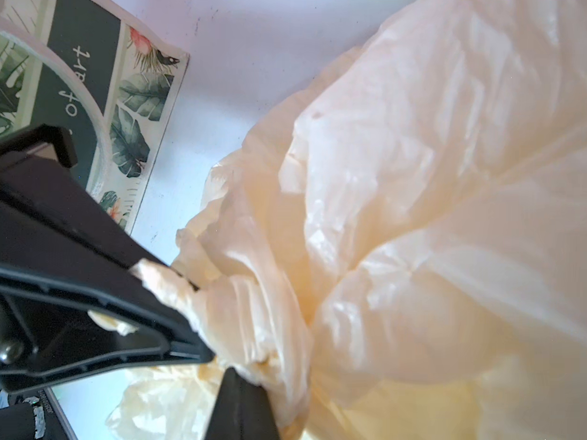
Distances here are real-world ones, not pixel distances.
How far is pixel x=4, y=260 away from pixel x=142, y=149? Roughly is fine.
31 cm
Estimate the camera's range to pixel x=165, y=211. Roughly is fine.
34 cm
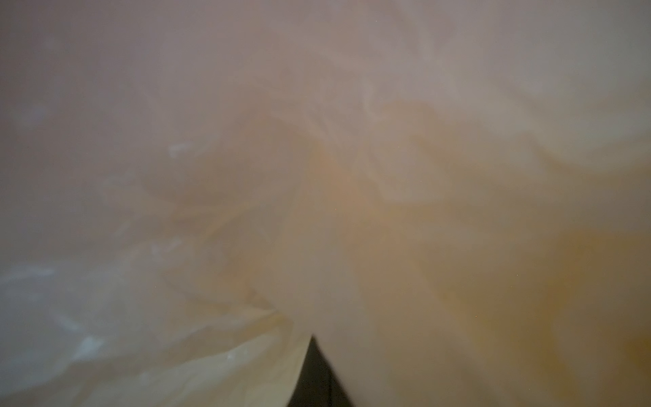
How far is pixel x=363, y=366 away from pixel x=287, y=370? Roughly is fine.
3 cm
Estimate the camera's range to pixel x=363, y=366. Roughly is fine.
10 cm
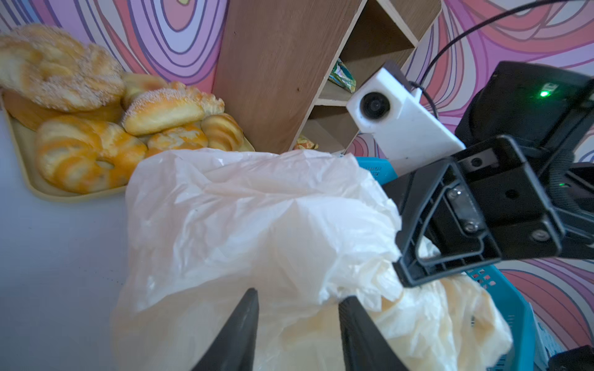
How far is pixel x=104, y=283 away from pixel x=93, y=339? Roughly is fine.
4 cm
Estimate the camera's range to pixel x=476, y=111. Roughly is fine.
17 cm
